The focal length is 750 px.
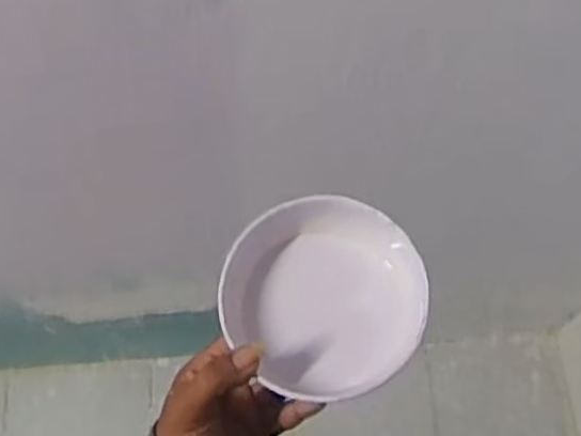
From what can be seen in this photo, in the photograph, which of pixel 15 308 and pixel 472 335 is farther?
pixel 472 335

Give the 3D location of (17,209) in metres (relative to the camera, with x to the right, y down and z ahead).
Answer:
(-0.476, -0.014, 1.334)

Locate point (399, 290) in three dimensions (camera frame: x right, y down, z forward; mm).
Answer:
(74, 49, 510)

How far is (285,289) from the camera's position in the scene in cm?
53.7

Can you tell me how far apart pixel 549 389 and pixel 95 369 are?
1.00 meters

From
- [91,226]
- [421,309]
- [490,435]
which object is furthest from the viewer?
[490,435]

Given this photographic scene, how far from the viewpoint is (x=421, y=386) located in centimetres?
160.8

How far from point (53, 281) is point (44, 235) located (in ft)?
0.29

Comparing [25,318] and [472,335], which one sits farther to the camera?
[472,335]

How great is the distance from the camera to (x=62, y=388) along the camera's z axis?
167.7 centimetres

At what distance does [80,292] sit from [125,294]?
0.09 meters

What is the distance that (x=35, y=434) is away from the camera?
1.64 meters

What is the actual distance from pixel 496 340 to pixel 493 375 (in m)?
0.08

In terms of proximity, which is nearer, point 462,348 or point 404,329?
point 404,329

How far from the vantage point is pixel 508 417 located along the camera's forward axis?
5.251ft

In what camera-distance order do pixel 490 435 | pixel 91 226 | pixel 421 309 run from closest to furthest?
pixel 421 309 → pixel 91 226 → pixel 490 435

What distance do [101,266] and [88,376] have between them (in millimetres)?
424

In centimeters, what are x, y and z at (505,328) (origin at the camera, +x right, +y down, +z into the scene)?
(47.3, 24.3, 164.5)

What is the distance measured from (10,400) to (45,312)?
36.0cm

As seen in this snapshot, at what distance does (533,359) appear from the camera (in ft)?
5.44

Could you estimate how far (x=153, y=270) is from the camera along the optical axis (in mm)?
1357

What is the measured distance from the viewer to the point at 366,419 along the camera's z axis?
1581 millimetres

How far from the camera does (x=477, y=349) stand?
165.1cm
